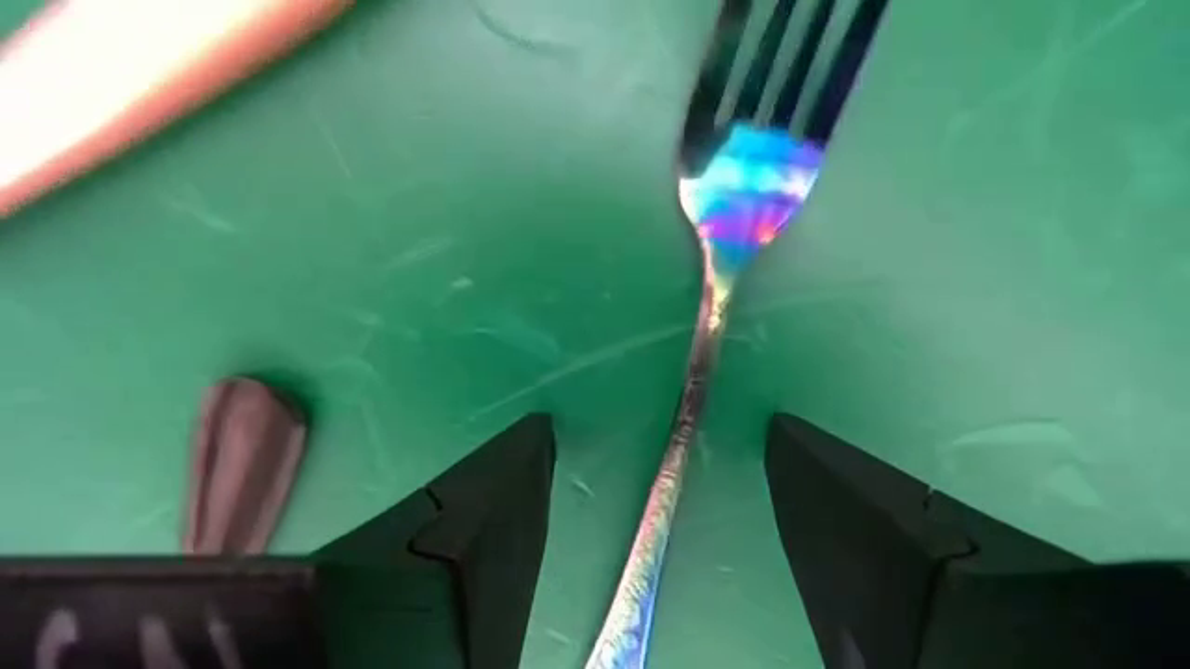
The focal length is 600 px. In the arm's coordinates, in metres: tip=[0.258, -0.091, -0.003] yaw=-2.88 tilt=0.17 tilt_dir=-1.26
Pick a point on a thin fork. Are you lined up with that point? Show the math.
Thin fork: pixel (698, 372)
Where the gripper would land: (651, 431)
Offset right in the picture ≈ 0.008 m
Offset up in the picture ≈ 0.011 m
Picture right, in the arm's axes = (cos(yaw), sin(yaw)) = (cos(-2.88), sin(-2.88)) = (-0.966, -0.259)
Picture up, in the arm's axes = (-sin(yaw), cos(yaw)) = (0.259, -0.966)
Move = offset right × picture right + offset up × picture up = 0.008 × (-0.966, -0.259) + 0.011 × (0.259, -0.966) = (-0.005, -0.013) m
Target = tip + move = (0.258, -0.091) + (-0.005, -0.013) = (0.253, -0.104) m
Length of the move = √((-0.005)² + (-0.013)²) = 0.014 m
Lined up (within 0.02 m)? 0.014 < 0.02, so yes
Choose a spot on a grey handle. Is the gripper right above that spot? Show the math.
Grey handle: pixel (237, 461)
Where the gripper would land: (651, 431)
Offset right in the picture ≈ -0.077 m
Offset up in the picture ≈ -0.005 m
Picture right, in the arm's axes = (cos(yaw), sin(yaw)) = (cos(-2.88), sin(-2.88)) = (-0.966, -0.259)
Picture up, in the arm's axes = (-sin(yaw), cos(yaw)) = (0.259, -0.966)
Move = offset right × picture right + offset up × picture up = -0.077 × (-0.966, -0.259) + (-0.005) × (0.259, -0.966) = (0.073, 0.025) m
Target = tip + move = (0.258, -0.091) + (0.073, 0.025) = (0.331, -0.066) m
Length of the move = √(0.073² + 0.025²) = 0.077 m
Lined up (within 0.02 m)? 0.077 ≥ 0.02, so no
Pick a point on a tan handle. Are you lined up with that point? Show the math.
Tan handle: pixel (151, 84)
Where the gripper would land: (651, 431)
Offset right in the picture ≈ -0.080 m
Offset up in the picture ≈ 0.060 m
Picture right, in the arm's axes = (cos(yaw), sin(yaw)) = (cos(-2.88), sin(-2.88)) = (-0.966, -0.259)
Picture up, in the arm's axes = (-sin(yaw), cos(yaw)) = (0.259, -0.966)
Move = offset right × picture right + offset up × picture up = -0.080 × (-0.966, -0.259) + 0.060 × (0.259, -0.966) = (0.093, -0.037) m
Target = tip + move = (0.258, -0.091) + (0.093, -0.037) = (0.351, -0.128) m
Length of the move = √(0.093² + (-0.037)²) = 0.100 m
Lined up (within 0.02 m)? 0.100 ≥ 0.02, so no
